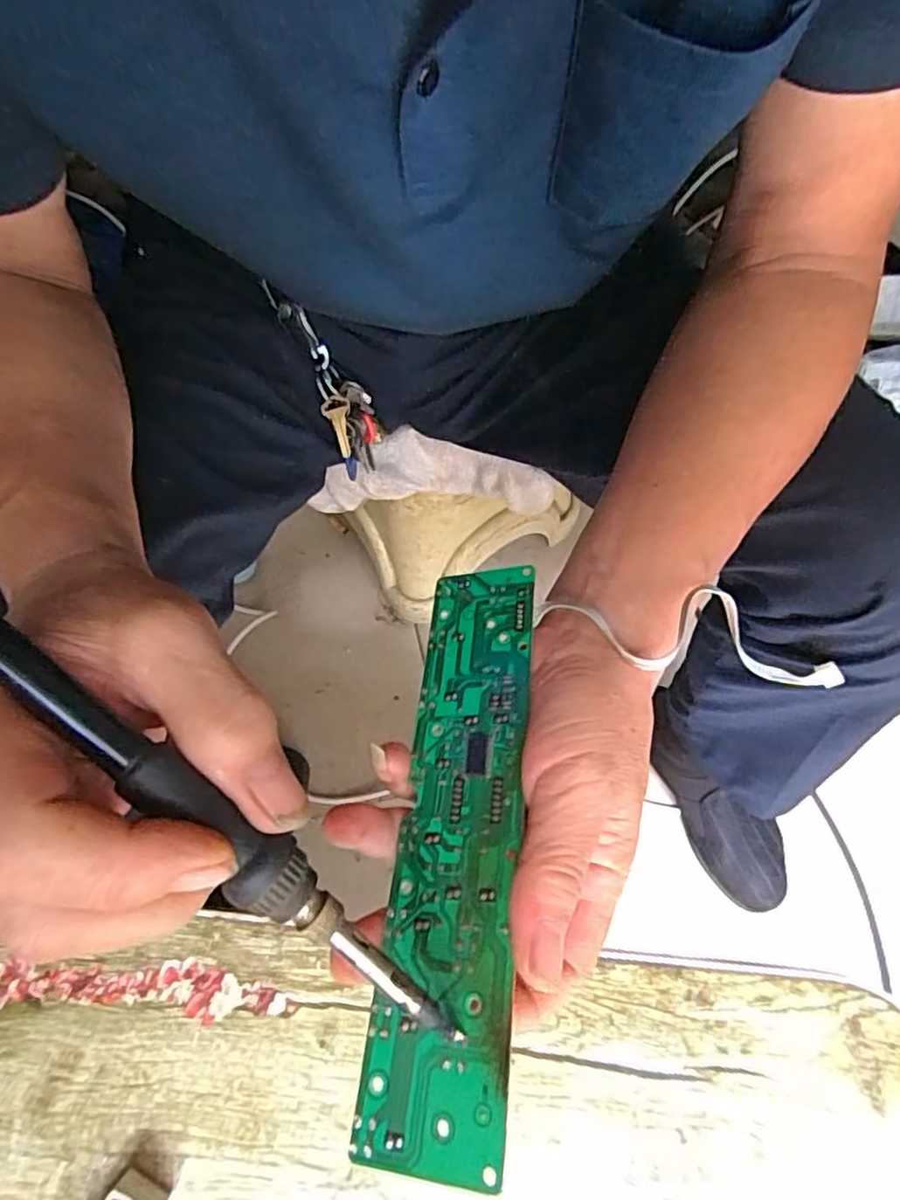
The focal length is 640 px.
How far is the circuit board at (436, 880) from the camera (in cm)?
23.3
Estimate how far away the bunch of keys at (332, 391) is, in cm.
48.5
